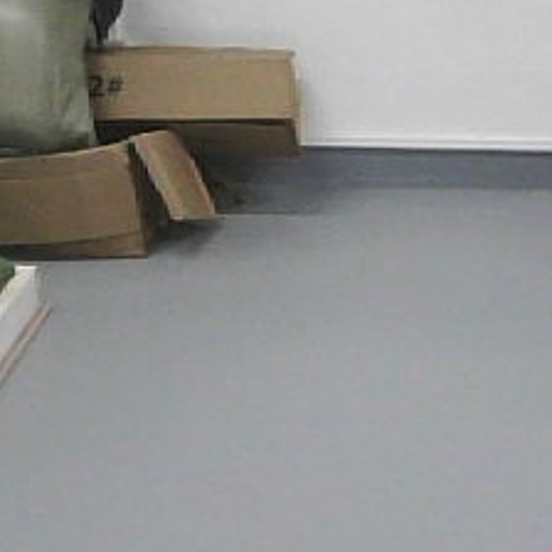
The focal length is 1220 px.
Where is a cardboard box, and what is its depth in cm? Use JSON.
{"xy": [230, 97], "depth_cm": 290.2}
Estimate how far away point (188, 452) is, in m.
2.04
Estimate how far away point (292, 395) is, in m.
2.24
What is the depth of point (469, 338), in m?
2.47
